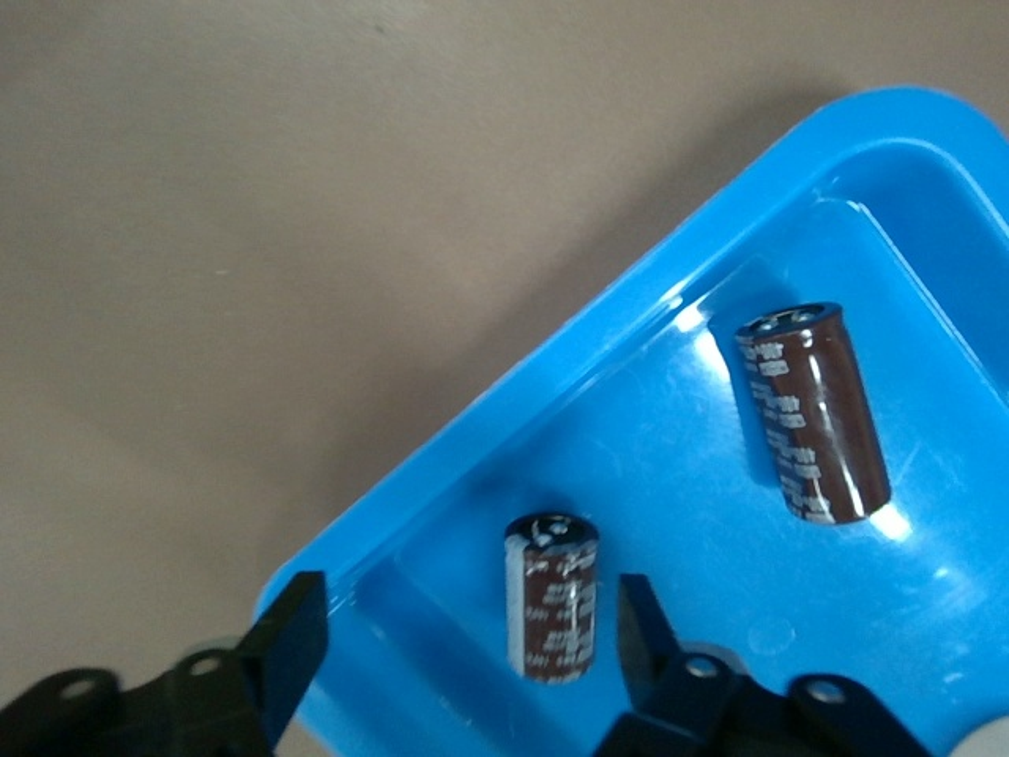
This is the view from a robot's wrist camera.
What's the distance from my viewpoint to the capacitor near <551, 593>? [centimeters] Answer: Approximately 18.7 cm.
What's the real length of the capacitor near <551, 593>, longest dimension? [centimeters] Answer: Approximately 5.3 cm.
Grasp planning: width of the capacitor near <551, 593>? [centimeters] Answer: Approximately 2.8 cm.
